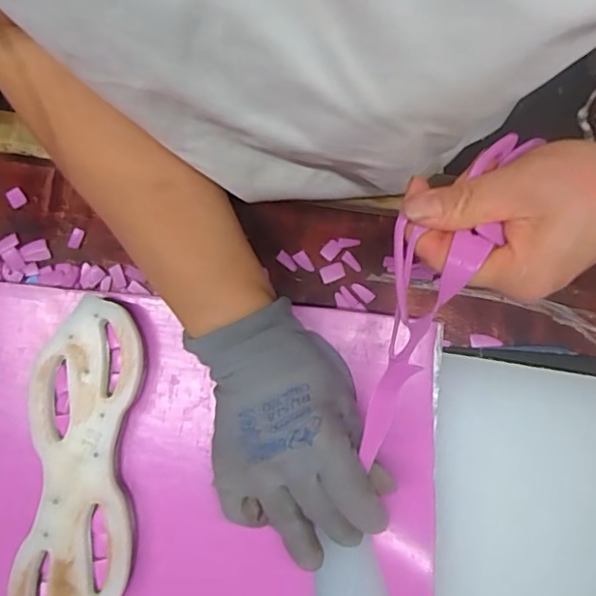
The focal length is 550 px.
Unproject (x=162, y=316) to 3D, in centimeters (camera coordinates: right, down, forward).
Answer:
(-8.9, 1.2, 36.4)

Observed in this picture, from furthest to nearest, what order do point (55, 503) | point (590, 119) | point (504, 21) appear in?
point (55, 503), point (590, 119), point (504, 21)

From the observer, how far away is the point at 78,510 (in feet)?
1.07

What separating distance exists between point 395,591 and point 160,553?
140mm

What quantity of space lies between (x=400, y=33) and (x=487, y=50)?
0.102ft

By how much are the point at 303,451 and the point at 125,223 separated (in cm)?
15.5

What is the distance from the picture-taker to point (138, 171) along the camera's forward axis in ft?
0.94

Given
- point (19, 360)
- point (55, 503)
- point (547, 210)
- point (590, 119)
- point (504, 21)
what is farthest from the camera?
point (19, 360)

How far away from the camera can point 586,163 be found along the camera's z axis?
0.22 meters

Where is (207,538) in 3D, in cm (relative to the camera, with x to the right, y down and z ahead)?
(-5.5, 14.5, 34.7)

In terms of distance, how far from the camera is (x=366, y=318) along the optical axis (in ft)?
1.18

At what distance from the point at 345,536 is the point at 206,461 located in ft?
0.31

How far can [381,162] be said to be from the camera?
0.24m

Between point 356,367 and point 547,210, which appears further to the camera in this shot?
point 356,367

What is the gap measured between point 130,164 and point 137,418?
0.535 feet

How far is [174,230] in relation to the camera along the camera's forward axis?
0.989 feet

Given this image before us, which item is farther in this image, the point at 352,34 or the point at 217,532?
the point at 217,532

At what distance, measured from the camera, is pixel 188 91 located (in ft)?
0.73

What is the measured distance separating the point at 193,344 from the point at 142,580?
14.4 centimetres

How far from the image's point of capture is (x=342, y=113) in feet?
0.71

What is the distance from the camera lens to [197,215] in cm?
30.3

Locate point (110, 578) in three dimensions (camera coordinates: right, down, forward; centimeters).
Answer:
(-10.6, 15.7, 32.5)

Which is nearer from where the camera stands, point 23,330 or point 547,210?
point 547,210
